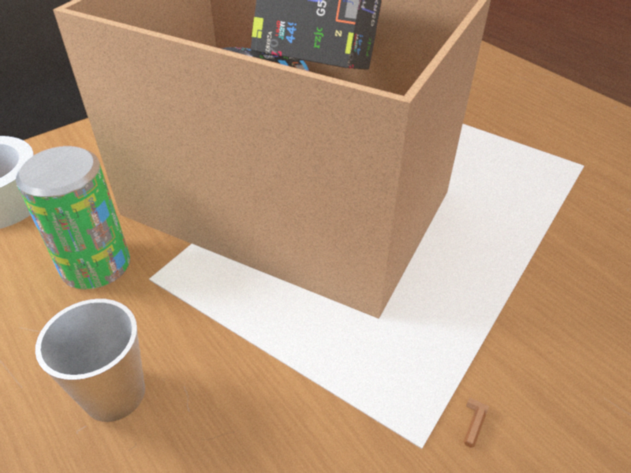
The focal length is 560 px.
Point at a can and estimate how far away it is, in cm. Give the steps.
Location: (75, 216)
Opposite edges: (46, 150), (110, 283)
Span in pixels = √((110 − 46)² + (283 − 150)²) = 148 px
Physical span ≈ 13.1 cm
Depth = focal length × physical span ÷ span in pixels = 560 × 13.1 ÷ 148 = 49.6 cm
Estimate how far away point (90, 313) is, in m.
0.417
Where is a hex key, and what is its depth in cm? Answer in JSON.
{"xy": [475, 422], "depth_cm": 42.2}
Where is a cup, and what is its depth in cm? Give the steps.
Location: (91, 349)
Opposite edges: (59, 313), (143, 396)
Span in pixels = √((143 − 59)² + (396 − 313)²) = 118 px
Physical span ≈ 9.1 cm
Depth = focal length × physical span ÷ span in pixels = 560 × 9.1 ÷ 118 = 43.2 cm
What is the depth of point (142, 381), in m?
0.432
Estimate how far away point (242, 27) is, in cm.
60.7
